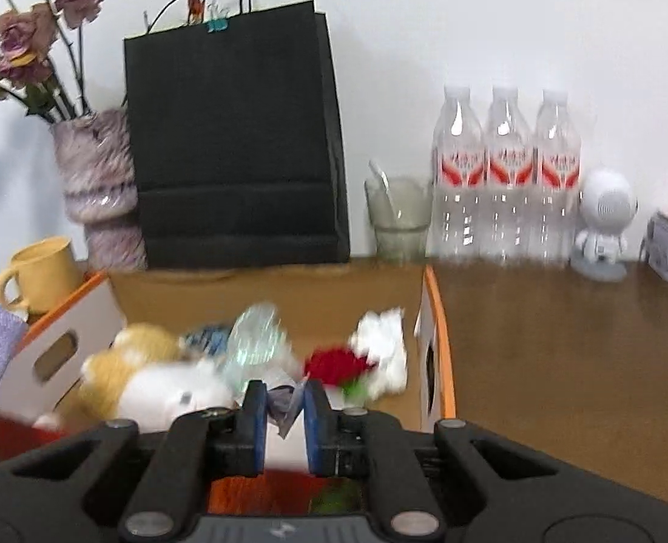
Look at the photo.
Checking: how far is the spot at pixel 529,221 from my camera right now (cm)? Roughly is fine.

Estimated at 53cm.

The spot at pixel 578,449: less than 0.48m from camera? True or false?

true

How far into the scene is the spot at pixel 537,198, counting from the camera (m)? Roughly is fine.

Its depth is about 0.52m.

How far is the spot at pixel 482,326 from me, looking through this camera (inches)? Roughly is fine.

I'd estimate 17in.

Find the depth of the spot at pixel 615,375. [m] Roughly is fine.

Maybe 0.34m.

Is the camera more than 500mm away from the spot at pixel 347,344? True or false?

false

